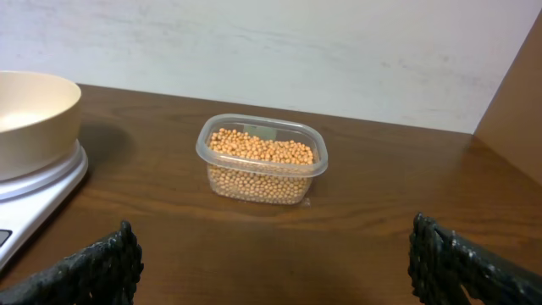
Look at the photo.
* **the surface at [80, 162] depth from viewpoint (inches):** 13
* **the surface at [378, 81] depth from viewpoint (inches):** 23
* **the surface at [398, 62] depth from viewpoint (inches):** 22
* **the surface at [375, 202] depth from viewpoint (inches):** 15
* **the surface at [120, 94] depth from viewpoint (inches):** 22
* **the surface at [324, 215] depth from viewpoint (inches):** 14
